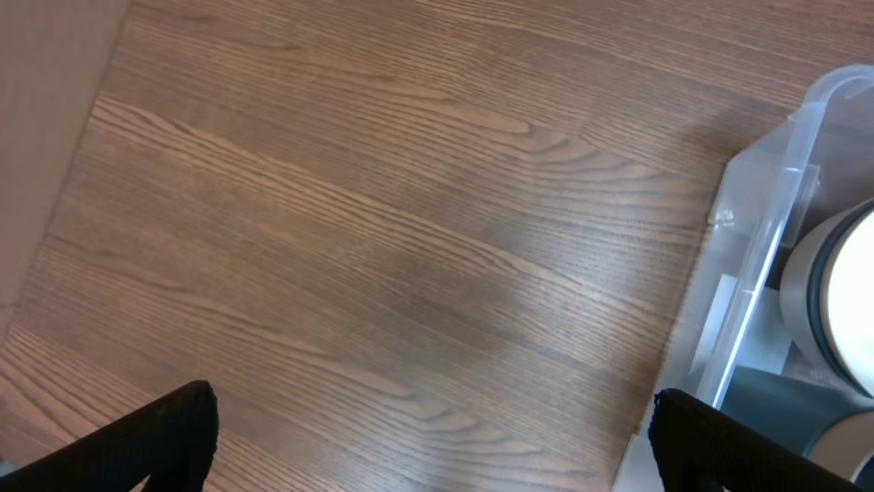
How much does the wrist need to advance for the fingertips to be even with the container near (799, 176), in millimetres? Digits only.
192
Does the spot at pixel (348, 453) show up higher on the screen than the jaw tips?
no
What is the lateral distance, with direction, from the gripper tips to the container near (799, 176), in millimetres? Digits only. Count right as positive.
223
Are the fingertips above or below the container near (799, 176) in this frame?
below
